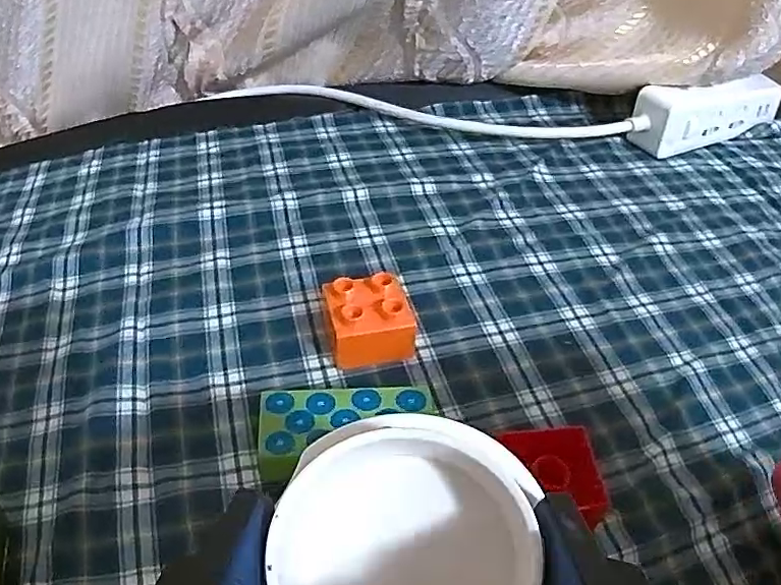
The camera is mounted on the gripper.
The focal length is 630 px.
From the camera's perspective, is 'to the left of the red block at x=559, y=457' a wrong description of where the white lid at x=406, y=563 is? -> No
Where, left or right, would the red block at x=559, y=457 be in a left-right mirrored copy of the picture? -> Left
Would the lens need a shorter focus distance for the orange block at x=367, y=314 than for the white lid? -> No
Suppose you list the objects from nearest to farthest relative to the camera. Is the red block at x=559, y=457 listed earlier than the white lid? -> No
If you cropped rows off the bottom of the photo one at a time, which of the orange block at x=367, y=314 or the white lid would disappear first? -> The white lid
